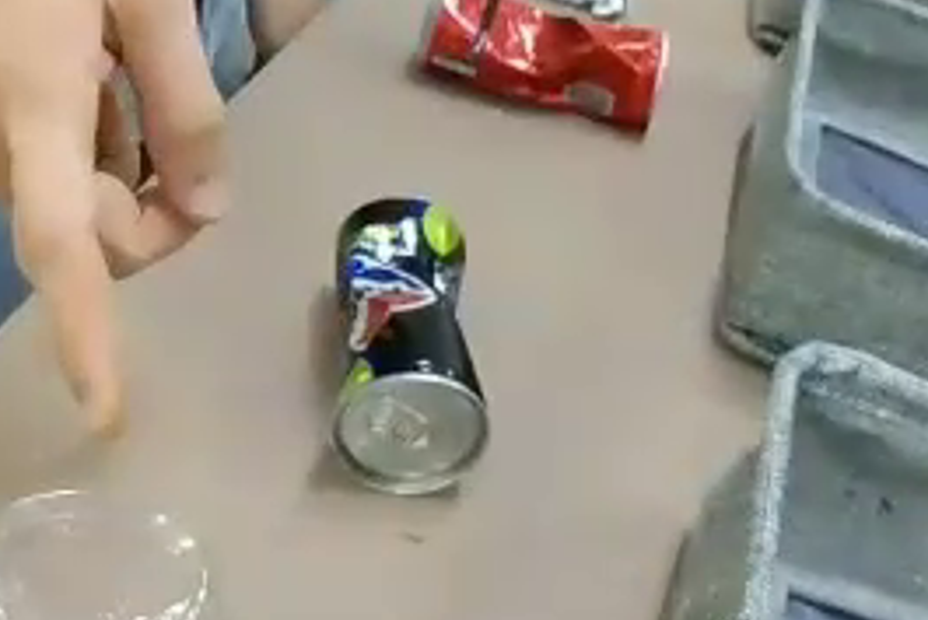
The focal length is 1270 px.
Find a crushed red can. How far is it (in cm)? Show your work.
Location: (499, 43)
Endpoints: (433, 24), (659, 86)
Apparent span = √((659 − 433)² + (86 − 24)²) = 234 px
Real span ≈ 12.0 cm
Distance = focal length × real span / apparent span = 1270 × 12.0 / 234 = 65.1 cm
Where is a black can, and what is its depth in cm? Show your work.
Location: (414, 404)
Endpoints: (348, 346), (467, 346)
Apparent span = 467 − 348 = 119 px
Real span ≈ 4.0 cm
Distance = focal length × real span / apparent span = 1270 × 4.0 / 119 = 42.7 cm
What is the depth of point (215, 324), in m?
0.477
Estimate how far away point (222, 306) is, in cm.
48.7
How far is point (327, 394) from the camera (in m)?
0.455
